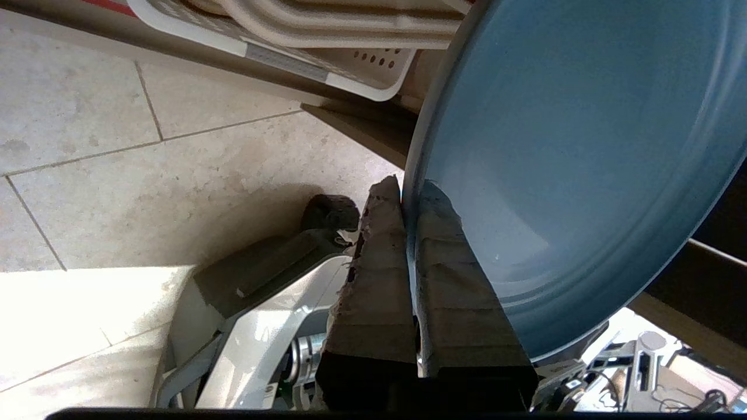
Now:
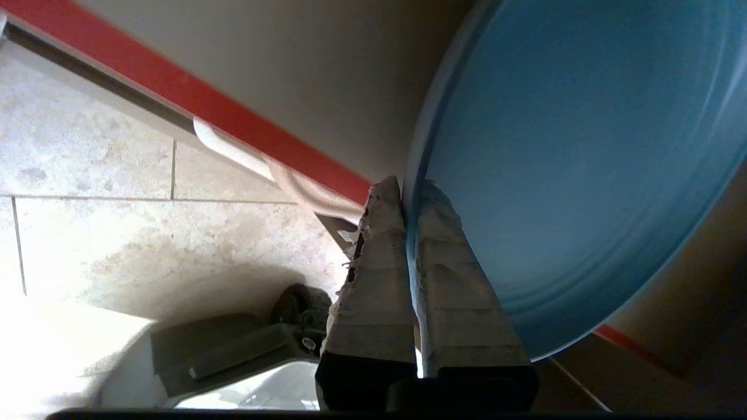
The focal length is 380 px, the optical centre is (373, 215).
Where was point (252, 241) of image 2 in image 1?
[257, 164]
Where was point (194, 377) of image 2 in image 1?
[242, 296]
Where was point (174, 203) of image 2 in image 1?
[166, 143]
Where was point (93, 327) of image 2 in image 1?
[139, 285]
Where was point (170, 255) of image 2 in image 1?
[183, 198]
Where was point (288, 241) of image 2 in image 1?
[294, 156]
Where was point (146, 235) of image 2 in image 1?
[152, 184]
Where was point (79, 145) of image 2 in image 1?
[45, 104]
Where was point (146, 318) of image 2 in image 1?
[184, 265]
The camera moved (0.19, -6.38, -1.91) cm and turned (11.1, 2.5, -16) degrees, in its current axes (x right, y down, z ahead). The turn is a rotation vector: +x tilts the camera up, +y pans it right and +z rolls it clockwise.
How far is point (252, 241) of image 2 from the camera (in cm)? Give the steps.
Match in image 1: (257, 164)
Lens distortion: small
Without the rotation = (257, 164) rotated by (-11.1, -2.5, 16) degrees = (249, 205)
Disparity in y = 205 − 241 = -36 px
Pixels from centre = 205 − 215 = -10 px
Depth = (focal length × move down − pixels from centre × move ahead) ÷ disparity = (380 × (-6.38) − (-10) × (-1.91)) ÷ (-36) = (-2424.4 − 19.1) ÷ (-36) = -2443.5 ÷ (-36) = 67.9 cm
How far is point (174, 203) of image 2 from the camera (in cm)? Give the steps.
Match in image 1: (166, 143)
Lens distortion: small
Without the rotation = (166, 143) rotated by (-11.1, -2.5, 16) degrees = (169, 160)
Disparity in y = 160 − 203 = -43 px
Pixels from centre = 160 − 215 = -55 px
Depth = (focal length × move down − pixels from centre × move ahead) ÷ disparity = (380 × (-6.38) − (-55) × (-1.91)) ÷ (-43) = (-2424.4 − 105.05) ÷ (-43) = -2529.45 ÷ (-43) = 58.8 cm
